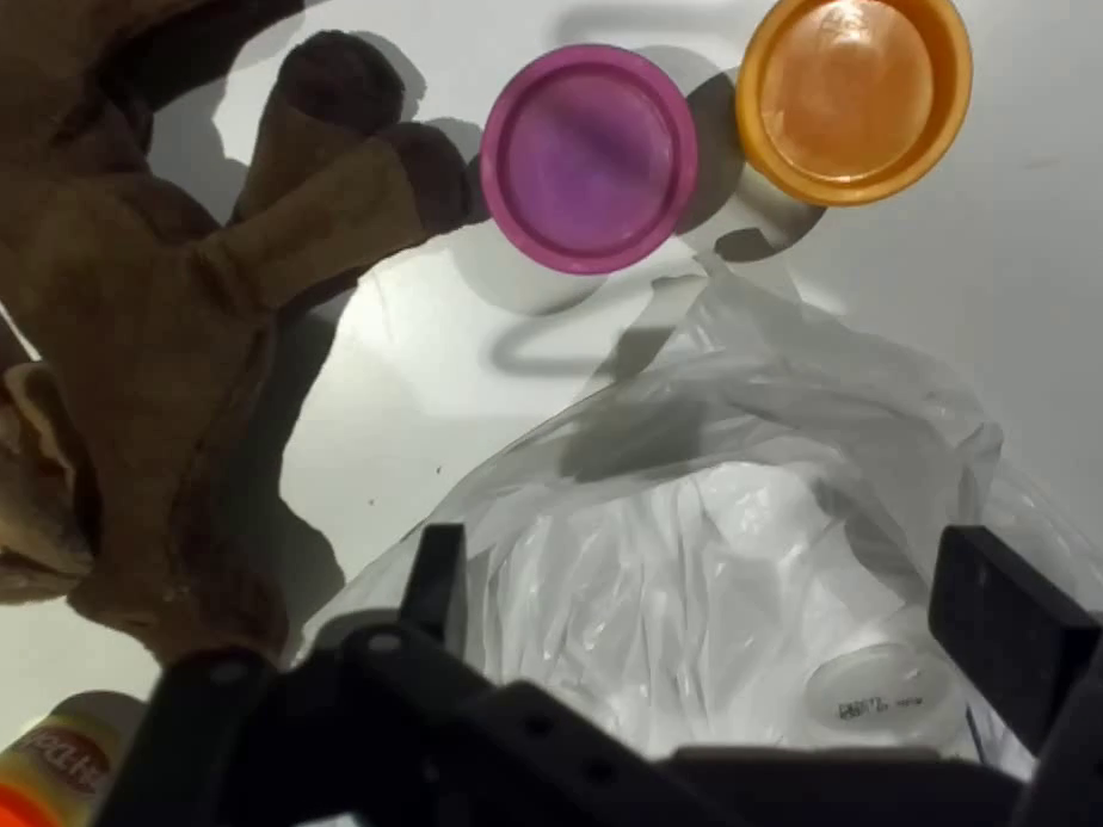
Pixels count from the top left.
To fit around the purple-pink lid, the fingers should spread 4.9 cm.
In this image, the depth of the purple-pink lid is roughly 20.2 cm.
